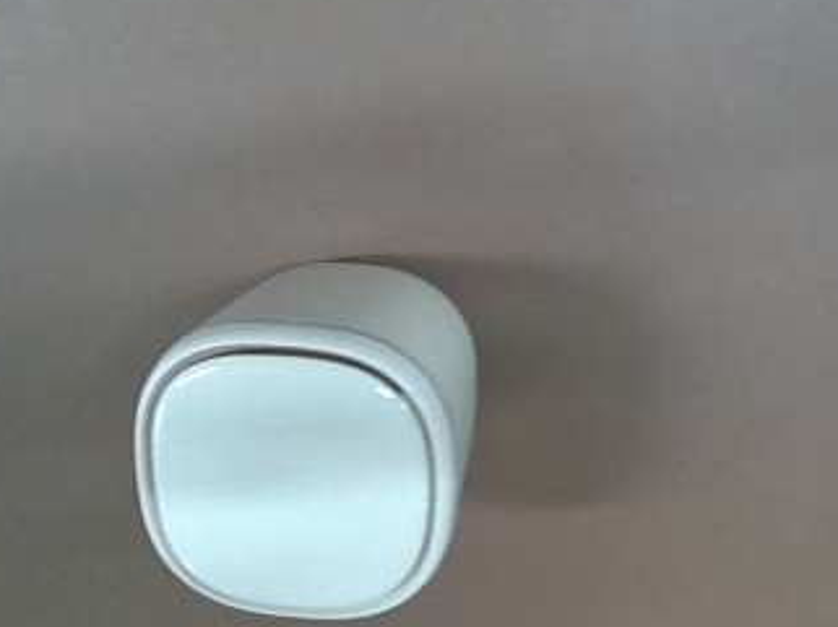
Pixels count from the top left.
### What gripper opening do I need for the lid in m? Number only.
0.120

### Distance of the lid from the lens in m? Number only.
0.407

